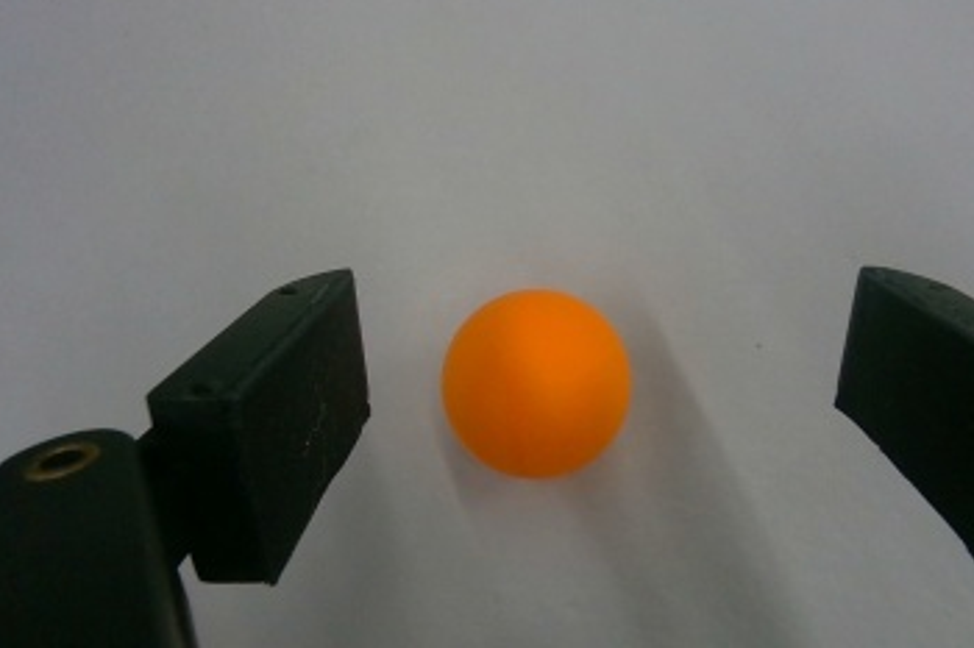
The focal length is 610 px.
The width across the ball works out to 3.8 cm.
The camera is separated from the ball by 11.5 cm.
